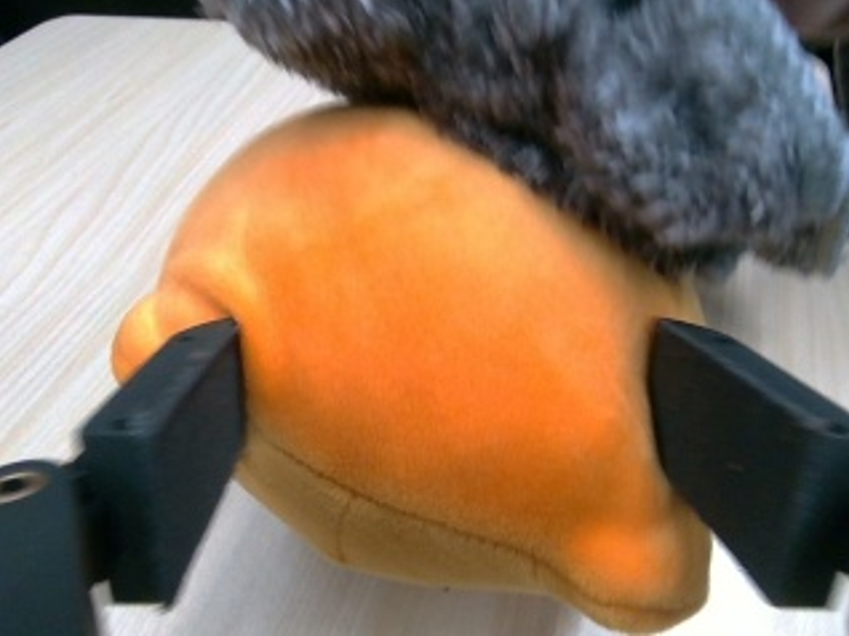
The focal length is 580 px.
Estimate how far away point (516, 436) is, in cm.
8.3
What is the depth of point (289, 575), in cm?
16.9
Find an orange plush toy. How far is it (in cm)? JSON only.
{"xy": [444, 316], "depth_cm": 8.4}
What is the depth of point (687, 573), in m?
0.085
